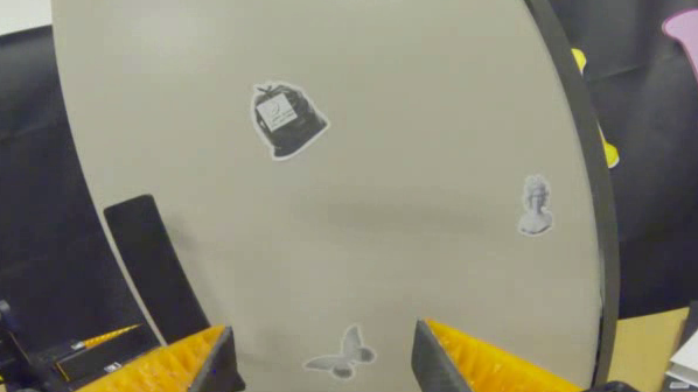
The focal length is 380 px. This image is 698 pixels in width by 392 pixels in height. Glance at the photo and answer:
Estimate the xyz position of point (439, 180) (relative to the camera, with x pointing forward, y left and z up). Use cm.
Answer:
(18.5, -4.6, 0.9)

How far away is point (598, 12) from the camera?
610 mm

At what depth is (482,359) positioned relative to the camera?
0.114 meters

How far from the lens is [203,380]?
0.103 meters

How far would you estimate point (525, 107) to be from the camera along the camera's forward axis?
0.182 m

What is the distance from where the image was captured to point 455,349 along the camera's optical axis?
0.408ft

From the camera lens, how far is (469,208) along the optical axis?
18.8cm

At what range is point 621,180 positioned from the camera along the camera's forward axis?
669 millimetres

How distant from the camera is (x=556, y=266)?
0.196 metres

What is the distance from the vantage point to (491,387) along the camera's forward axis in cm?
9.7
